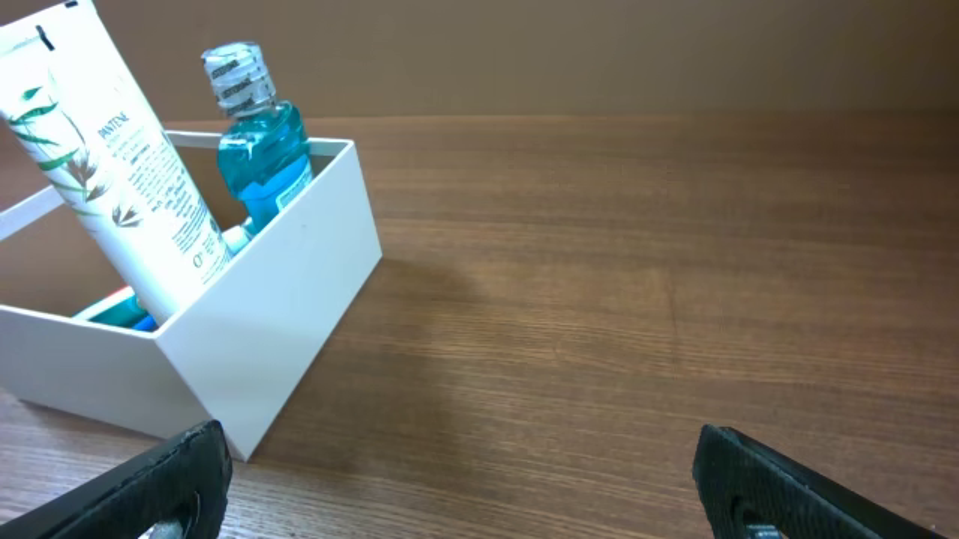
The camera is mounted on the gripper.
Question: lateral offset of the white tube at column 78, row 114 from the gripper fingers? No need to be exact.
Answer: Left: 15 cm.

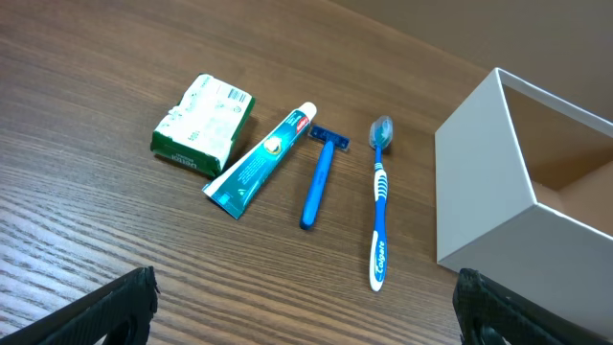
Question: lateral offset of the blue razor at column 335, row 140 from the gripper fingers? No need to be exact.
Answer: Right: 3 cm.

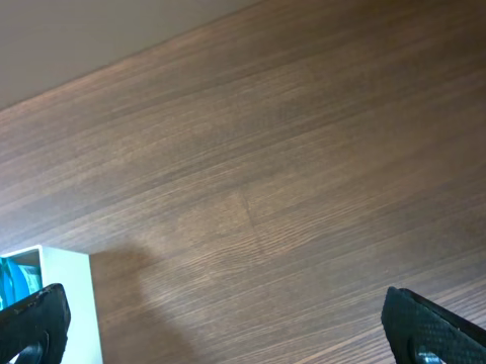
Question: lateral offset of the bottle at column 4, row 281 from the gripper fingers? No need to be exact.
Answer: Left: 22 cm.

